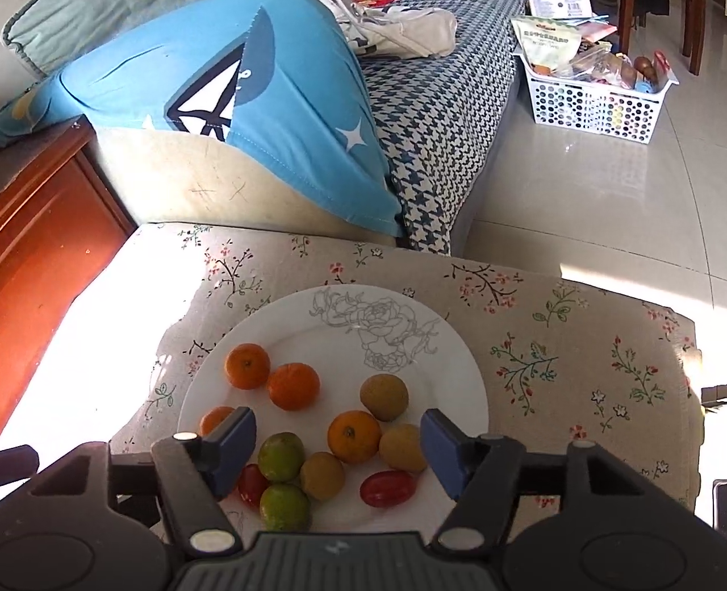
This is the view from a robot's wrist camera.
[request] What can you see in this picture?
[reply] A white plate of small round fruits in orange, green, brown and red sits on a floral cloth in front of my gripper, with a blue cloth, a checked fabric and a white basket behind it.
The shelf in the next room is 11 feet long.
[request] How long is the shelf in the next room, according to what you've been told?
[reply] 11 feet
[request] Tell me the distance between the camera and point (644, 61). Give it in centimeters.
[reply] About 83.7 cm.
[request] Could you work out the distance between point (587, 38) and the plate at (462, 373)? Give it in centimeters.
[reply] About 111.1 cm.
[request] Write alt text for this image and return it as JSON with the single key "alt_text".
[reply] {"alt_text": "Robot gripper over a plate of small colorful fruits on a floral tablecloth, with a white basket on the tiled floor in the background"}
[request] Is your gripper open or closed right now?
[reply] It's open.
[request] How far into the scene is the plate at (462, 373), counting from the camera? Give it in centimeters.
[reply] The camera is 25.2 cm from the plate at (462, 373).
[request] Please tell me whether point (398, 422) or point (145, 328) is farther from the camera.
[reply] Point (145, 328) is the more distant one.
